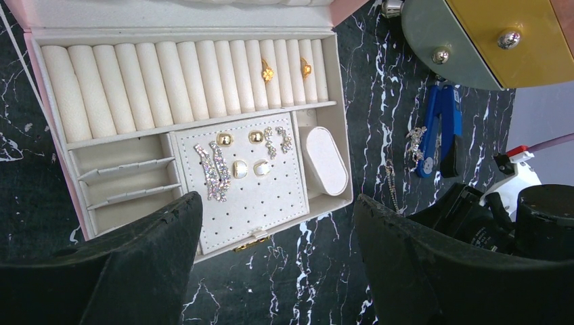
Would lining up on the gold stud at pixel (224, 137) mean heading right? No.
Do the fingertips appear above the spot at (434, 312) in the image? Yes.
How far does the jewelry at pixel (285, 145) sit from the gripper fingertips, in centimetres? About 11.6 cm.
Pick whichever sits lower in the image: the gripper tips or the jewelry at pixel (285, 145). The gripper tips.
